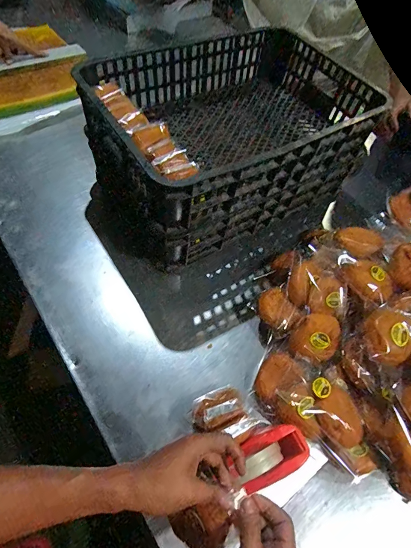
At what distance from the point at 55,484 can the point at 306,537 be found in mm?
428

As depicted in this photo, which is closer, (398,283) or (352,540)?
(352,540)

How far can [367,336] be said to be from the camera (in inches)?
23.99

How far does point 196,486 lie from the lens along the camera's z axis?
36.6cm

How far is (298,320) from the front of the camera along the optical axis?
65.7cm

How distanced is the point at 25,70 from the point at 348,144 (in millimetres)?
1047

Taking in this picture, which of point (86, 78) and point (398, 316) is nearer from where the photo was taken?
point (398, 316)

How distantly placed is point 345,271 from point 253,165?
28.6 centimetres

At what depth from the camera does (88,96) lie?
76.7cm

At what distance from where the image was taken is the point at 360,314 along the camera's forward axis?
664 millimetres

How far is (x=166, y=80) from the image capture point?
0.864 meters

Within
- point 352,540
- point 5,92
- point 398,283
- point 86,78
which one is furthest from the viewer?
point 5,92

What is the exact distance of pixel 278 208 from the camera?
84.2 centimetres

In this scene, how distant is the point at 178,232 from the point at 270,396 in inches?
14.22

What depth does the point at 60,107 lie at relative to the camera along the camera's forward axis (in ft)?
3.694

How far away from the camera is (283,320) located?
0.666 meters

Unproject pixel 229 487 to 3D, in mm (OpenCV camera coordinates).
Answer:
(28, 248, 389)

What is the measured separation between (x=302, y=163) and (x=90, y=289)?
1.797 feet

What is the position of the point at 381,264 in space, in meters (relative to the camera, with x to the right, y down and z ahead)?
(0.360, -0.019, 0.687)

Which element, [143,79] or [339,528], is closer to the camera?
[339,528]

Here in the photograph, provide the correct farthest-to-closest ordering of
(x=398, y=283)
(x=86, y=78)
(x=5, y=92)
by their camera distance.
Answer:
(x=5, y=92) → (x=86, y=78) → (x=398, y=283)

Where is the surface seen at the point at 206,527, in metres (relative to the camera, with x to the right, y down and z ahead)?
(0.001, 0.289, 0.382)

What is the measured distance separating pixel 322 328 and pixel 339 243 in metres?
0.206
